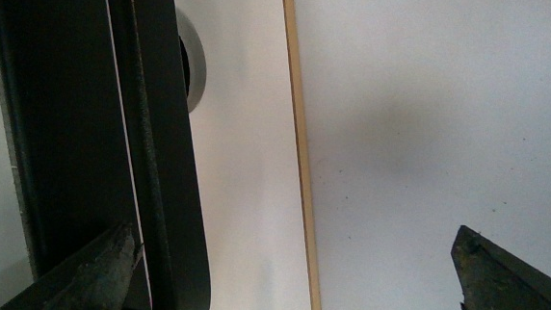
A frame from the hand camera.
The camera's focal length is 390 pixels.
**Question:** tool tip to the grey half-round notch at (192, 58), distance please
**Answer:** 7.4 centimetres

